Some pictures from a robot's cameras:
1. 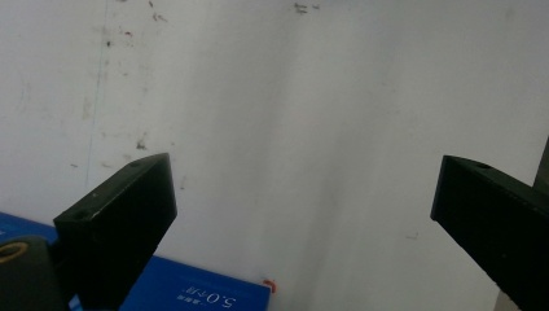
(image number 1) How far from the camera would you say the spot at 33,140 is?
21.4 cm.
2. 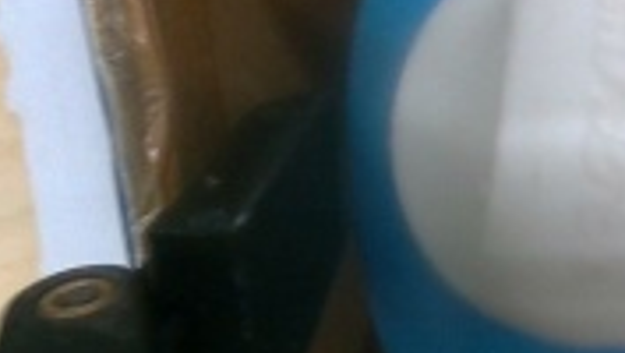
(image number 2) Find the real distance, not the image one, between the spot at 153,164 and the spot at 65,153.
22.5 cm.
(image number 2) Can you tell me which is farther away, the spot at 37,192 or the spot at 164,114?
The spot at 37,192.
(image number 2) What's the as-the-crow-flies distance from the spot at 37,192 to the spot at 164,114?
23.7 cm.
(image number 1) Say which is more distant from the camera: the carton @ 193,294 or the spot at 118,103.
The spot at 118,103.
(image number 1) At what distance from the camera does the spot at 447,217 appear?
8.3 cm.
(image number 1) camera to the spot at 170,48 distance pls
19.3 cm.
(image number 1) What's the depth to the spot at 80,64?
20.3 cm.
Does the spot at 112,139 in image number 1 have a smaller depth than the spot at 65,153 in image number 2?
Yep.
